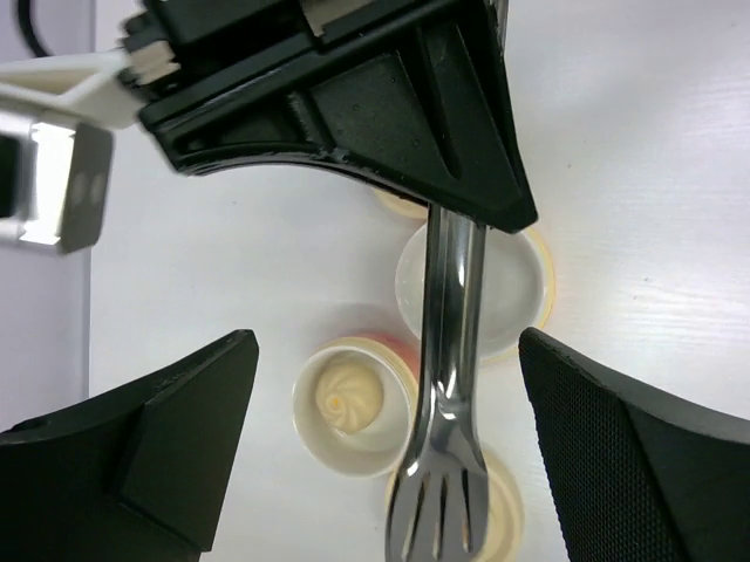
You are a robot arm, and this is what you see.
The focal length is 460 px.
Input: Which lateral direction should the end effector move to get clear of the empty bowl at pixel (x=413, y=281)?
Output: left
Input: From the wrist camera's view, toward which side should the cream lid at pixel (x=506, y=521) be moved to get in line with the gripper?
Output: left
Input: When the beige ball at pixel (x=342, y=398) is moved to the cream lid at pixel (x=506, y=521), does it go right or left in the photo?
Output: right
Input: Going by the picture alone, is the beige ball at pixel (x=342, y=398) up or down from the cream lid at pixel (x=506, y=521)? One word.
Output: up
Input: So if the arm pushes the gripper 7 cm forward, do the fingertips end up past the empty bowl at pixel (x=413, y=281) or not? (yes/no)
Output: no
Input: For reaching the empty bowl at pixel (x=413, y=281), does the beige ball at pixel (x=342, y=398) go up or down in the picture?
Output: up
